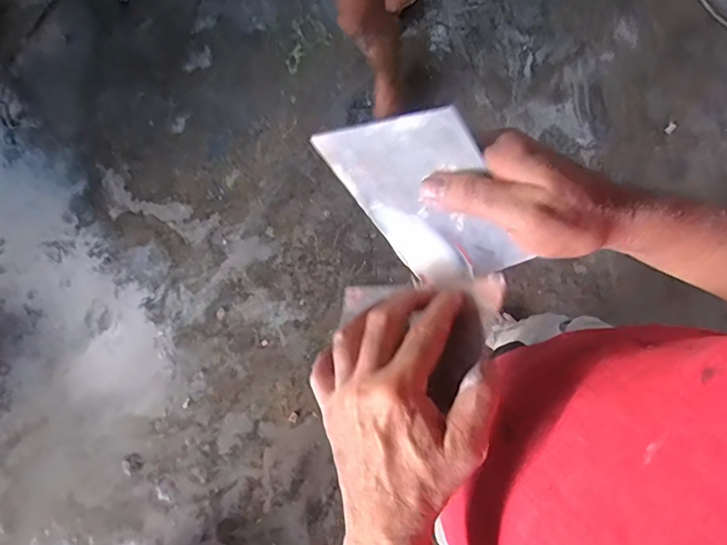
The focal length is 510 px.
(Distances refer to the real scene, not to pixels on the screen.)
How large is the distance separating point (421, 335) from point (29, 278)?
181.0 centimetres

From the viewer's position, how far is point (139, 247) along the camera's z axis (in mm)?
1695

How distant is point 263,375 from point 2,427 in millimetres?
812

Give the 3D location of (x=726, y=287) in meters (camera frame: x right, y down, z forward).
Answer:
(0.240, 0.010, 0.319)

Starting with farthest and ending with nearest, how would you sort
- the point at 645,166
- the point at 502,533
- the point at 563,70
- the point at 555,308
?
the point at 563,70
the point at 645,166
the point at 555,308
the point at 502,533

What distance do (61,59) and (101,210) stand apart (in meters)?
0.631

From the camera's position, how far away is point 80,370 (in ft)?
5.311

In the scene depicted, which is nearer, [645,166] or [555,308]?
[555,308]

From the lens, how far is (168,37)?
1961 millimetres

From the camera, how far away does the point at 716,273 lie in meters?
0.312

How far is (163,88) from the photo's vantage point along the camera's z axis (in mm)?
1900

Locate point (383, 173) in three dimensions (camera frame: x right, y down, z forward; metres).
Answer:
(0.014, -0.064, 0.329)

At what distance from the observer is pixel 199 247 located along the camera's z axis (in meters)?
1.654

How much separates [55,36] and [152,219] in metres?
0.831

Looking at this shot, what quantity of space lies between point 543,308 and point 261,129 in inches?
42.61

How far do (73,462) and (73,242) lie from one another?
0.682 meters

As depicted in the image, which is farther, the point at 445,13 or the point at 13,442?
the point at 445,13

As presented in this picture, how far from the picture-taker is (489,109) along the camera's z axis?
65.67 inches

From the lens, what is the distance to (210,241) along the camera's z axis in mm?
1658

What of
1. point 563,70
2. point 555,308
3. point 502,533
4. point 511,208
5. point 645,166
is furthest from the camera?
point 563,70

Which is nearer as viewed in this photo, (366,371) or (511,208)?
(511,208)

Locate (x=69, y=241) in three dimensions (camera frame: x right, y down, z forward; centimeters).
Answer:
(-95.1, -10.0, 176.5)

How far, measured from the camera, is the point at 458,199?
0.291 metres
